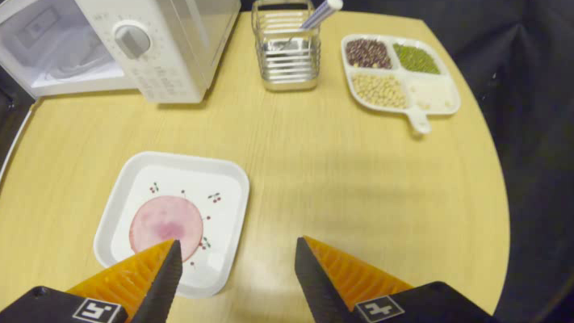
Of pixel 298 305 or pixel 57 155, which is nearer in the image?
pixel 298 305

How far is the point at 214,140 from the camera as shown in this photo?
28.3cm

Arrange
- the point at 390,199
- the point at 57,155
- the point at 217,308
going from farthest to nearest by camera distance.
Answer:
1. the point at 57,155
2. the point at 390,199
3. the point at 217,308

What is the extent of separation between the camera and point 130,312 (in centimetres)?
6.6

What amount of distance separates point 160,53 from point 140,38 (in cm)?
2.7

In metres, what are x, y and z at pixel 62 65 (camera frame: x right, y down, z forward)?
(-0.402, -0.201, 0.313)

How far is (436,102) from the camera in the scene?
28.0cm

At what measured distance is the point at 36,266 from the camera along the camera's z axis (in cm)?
19.2

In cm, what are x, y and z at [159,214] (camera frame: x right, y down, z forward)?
(-12.6, 6.4, 23.7)

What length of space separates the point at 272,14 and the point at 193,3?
0.375 feet

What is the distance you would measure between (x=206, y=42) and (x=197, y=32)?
0.03 meters

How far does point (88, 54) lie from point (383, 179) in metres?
0.50

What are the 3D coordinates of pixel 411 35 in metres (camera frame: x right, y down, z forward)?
(0.240, -0.243, 0.378)

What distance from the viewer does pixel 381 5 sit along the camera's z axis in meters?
0.47

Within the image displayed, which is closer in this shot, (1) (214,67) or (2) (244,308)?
(2) (244,308)

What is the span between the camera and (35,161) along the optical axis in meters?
0.28

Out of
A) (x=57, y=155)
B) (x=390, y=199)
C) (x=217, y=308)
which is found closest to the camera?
(x=217, y=308)

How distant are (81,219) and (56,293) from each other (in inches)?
9.53

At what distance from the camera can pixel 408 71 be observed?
0.30m

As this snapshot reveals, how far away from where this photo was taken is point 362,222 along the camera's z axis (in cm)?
23.5

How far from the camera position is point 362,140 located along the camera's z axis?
0.28m

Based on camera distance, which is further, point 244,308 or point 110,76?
point 110,76

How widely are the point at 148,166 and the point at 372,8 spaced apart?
1.897ft
